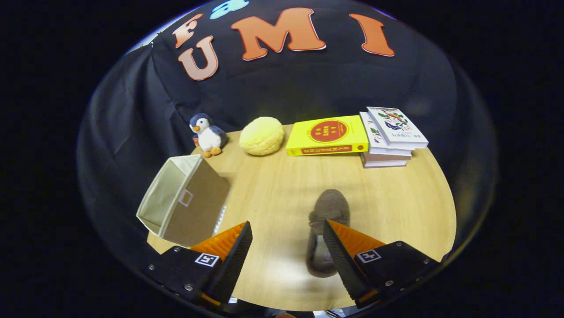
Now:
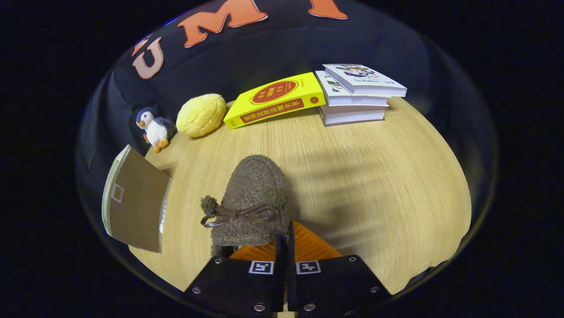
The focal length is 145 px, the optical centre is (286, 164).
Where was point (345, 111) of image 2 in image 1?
[380, 159]
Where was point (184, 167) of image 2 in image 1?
[244, 179]
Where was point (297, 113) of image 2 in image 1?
[344, 154]
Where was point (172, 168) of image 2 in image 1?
[231, 178]
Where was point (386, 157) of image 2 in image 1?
[399, 195]
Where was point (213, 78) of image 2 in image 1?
[268, 99]
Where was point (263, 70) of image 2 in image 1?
[316, 102]
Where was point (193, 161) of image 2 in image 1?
[254, 176]
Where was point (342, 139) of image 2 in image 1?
[374, 179]
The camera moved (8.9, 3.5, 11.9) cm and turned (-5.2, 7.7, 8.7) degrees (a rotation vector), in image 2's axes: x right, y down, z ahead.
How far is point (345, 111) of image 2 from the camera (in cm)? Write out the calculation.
Same point in image 1: (380, 159)
Lens distortion: too large to triangulate
Depth by eye ≈ 25.4 cm
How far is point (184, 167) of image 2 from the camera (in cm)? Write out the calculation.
Same point in image 1: (244, 179)
Lens distortion: too large to triangulate
Depth by eye ≈ 33.1 cm
